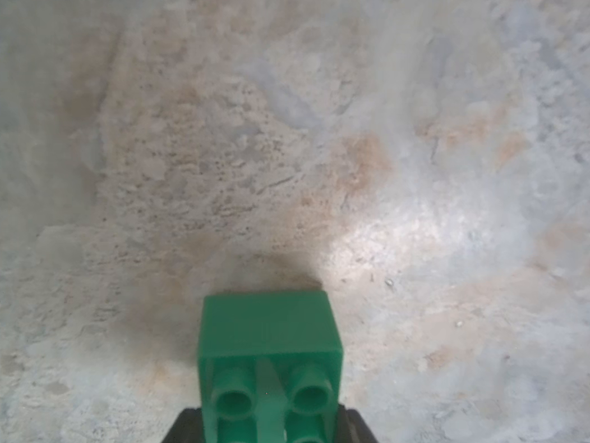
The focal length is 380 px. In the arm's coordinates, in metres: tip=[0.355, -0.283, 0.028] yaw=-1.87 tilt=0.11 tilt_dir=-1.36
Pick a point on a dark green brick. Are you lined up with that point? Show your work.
Dark green brick: pixel (272, 356)
Spot straight below the gripper: (274, 423)
Error right in the picture ≈ -0.001 m
Error up in the picture ≈ 0.027 m
Picture right, in the arm's axes = (cos(yaw), sin(yaw)) = (cos(-1.87), sin(-1.87)) = (-0.295, -0.956)
Picture up, in the arm's axes = (-sin(yaw), cos(yaw)) = (0.956, -0.295)
Move = error right * picture right + error up * picture up = -0.001 * (-0.295, -0.956) + 0.027 * (0.956, -0.295) = (0.026, -0.007) m
Goal = tip + move = (0.355, -0.283) + (0.026, -0.007) = (0.381, -0.290) m
Length of the move = sqrt(0.026^2 + (-0.007)^2) = 0.027 m
Lined up (within 0.02 m)? 0.027 >= 0.02, so no
